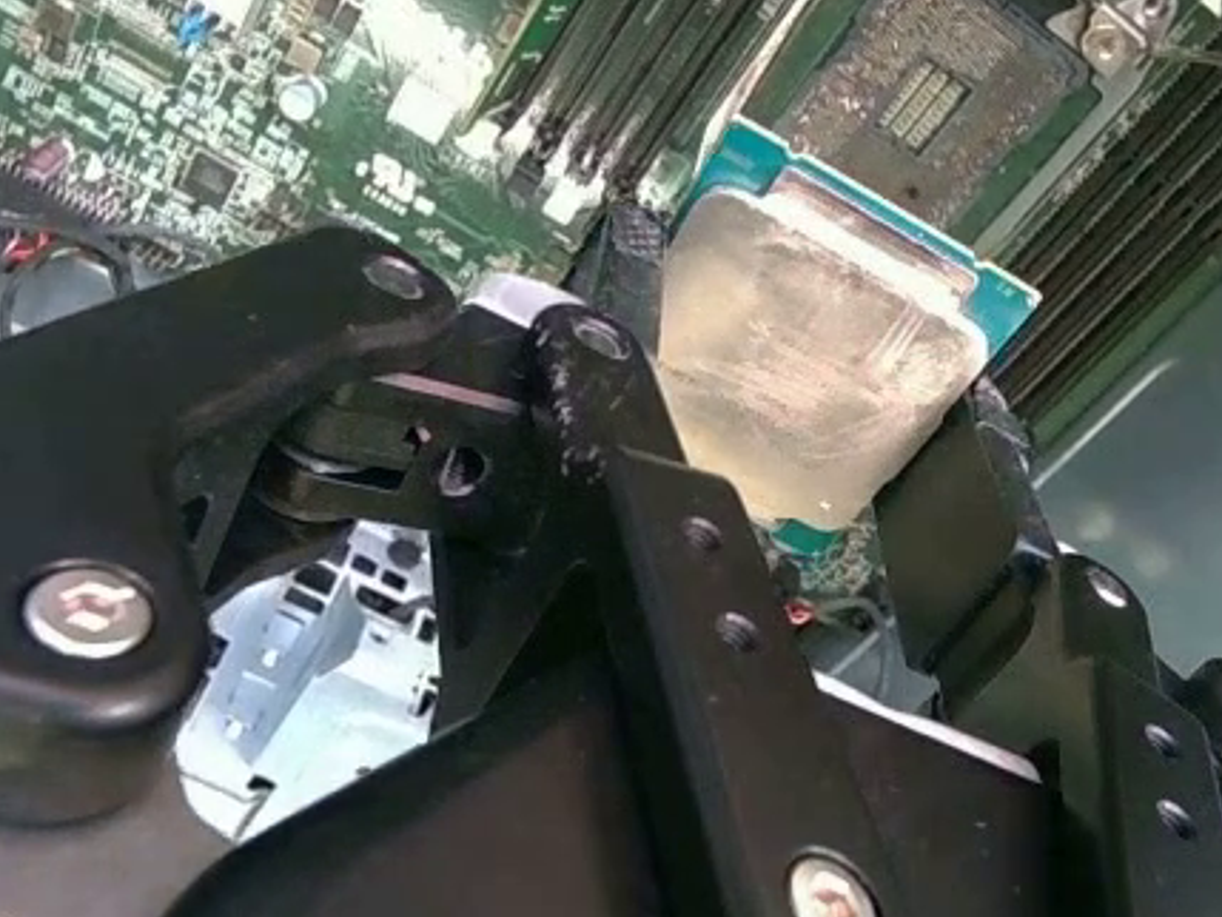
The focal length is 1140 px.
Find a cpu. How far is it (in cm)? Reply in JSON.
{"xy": [813, 328], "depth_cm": 14.0}
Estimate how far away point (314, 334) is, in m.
0.091
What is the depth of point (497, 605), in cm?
10.1
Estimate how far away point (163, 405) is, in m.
0.076
